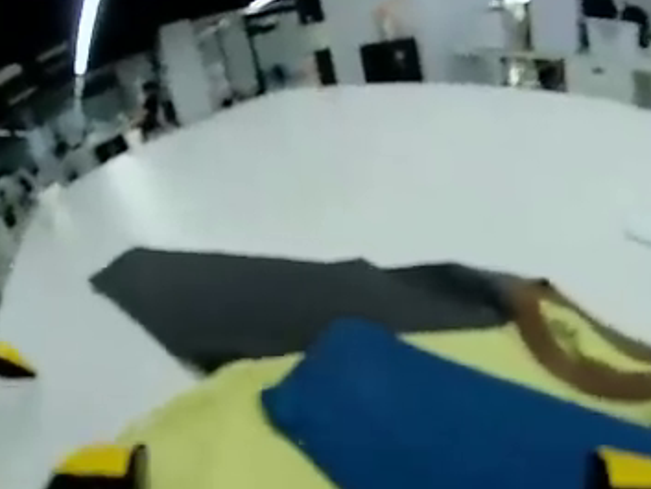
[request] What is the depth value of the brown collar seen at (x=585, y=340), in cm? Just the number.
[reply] 18.4
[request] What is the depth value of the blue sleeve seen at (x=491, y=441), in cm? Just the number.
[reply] 15.2
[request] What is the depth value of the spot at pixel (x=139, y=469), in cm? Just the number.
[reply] 8.4
